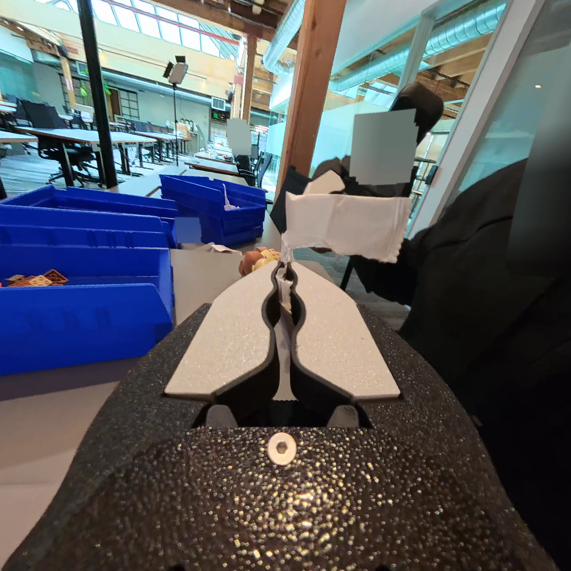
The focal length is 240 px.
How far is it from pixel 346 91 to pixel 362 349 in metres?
5.761

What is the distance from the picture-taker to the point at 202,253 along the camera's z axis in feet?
1.754

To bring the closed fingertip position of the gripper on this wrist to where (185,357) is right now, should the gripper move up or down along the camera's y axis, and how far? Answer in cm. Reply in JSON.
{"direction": "down", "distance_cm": 3.3}

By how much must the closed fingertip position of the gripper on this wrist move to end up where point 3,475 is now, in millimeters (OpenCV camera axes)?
(-194, 142, 23)

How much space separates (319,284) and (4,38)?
841.0 centimetres

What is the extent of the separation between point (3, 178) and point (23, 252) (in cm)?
497.4

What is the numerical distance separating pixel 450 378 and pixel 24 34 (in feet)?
27.919

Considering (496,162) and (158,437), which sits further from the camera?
(496,162)

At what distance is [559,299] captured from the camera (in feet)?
0.670

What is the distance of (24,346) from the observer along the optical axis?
0.211 m

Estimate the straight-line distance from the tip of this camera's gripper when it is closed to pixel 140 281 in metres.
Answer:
0.343

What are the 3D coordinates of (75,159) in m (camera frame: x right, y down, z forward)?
(-3.087, -1.848, 3.514)

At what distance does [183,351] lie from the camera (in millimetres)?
74

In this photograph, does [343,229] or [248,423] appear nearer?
[343,229]

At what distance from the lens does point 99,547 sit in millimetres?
37

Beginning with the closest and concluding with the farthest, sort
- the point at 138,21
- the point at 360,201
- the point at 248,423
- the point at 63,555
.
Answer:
1. the point at 63,555
2. the point at 360,201
3. the point at 248,423
4. the point at 138,21

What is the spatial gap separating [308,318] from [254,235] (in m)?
0.801

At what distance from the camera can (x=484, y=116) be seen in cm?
166.4

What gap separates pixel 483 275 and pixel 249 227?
0.668m

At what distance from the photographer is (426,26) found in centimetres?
223.3

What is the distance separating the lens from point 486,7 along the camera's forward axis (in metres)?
2.299

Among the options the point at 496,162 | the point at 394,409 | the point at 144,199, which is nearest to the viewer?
the point at 394,409

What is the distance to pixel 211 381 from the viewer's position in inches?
2.58

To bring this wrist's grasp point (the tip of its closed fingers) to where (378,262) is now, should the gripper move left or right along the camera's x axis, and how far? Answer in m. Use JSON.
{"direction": "right", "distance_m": 0.162}

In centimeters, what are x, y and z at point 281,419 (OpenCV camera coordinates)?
(-0.4, 13.2, 23.6)

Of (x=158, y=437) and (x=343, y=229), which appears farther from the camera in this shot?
(x=343, y=229)

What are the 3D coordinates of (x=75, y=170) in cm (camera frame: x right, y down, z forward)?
(-327.6, -178.8, 373.5)
